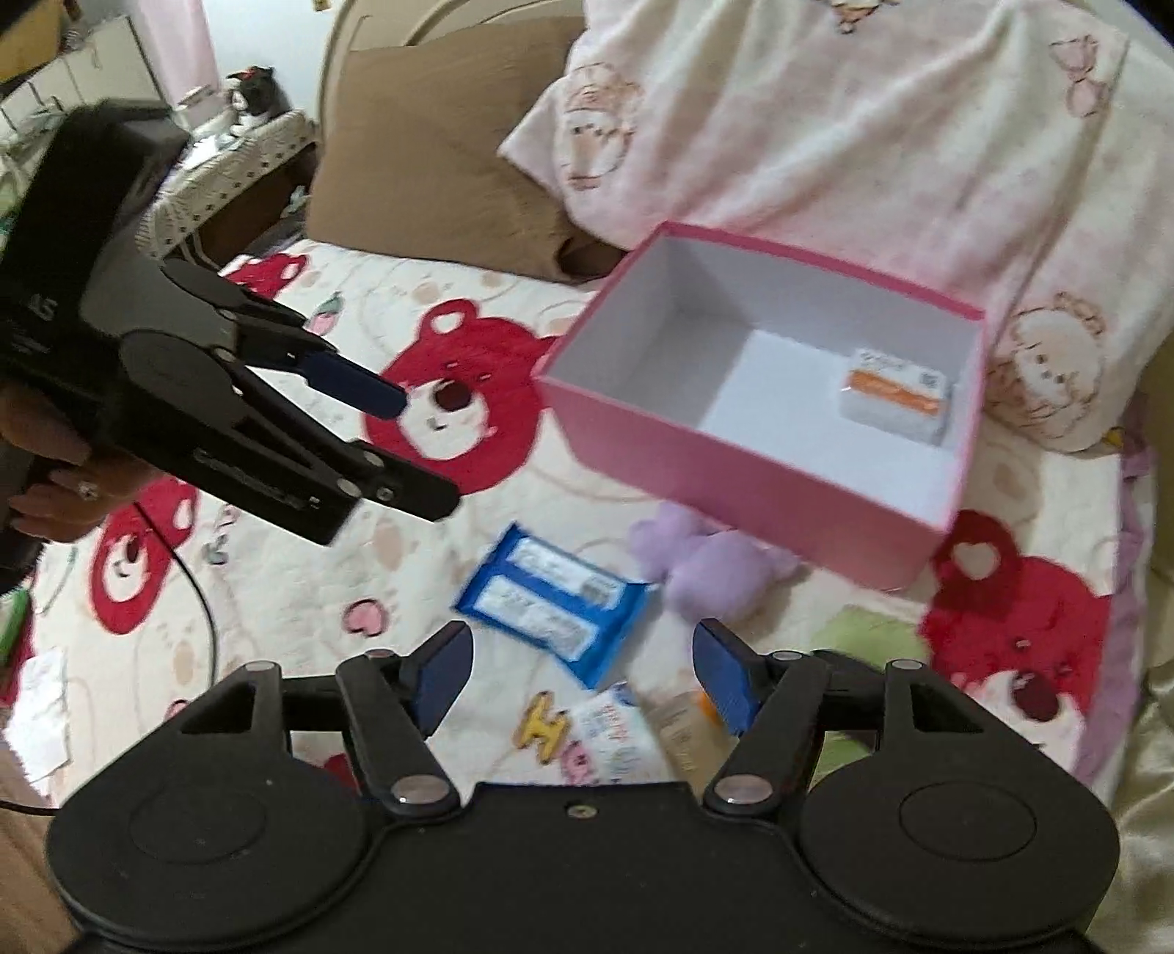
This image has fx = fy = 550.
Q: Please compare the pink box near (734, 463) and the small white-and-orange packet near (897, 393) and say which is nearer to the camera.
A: the pink box
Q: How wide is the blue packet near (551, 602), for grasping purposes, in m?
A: 0.072 m
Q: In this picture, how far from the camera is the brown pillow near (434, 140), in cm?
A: 57.4 cm
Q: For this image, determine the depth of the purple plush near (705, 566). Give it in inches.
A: 13.8 in
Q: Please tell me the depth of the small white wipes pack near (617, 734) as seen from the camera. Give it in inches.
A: 12.7 in
